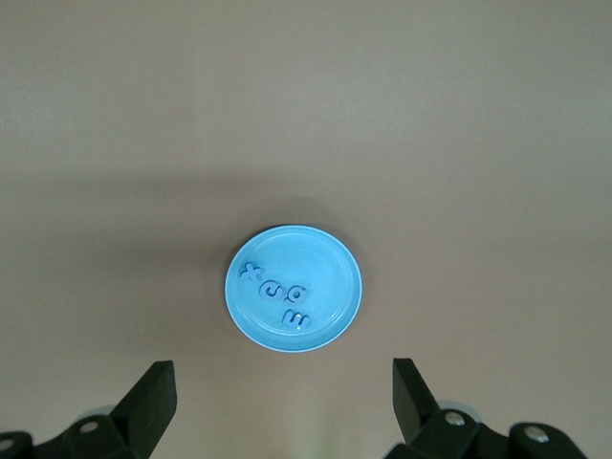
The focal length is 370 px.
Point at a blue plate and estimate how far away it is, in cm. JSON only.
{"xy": [294, 277], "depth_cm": 55.0}
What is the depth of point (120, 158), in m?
0.501
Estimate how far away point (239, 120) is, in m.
0.497
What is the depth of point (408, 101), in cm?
50.3
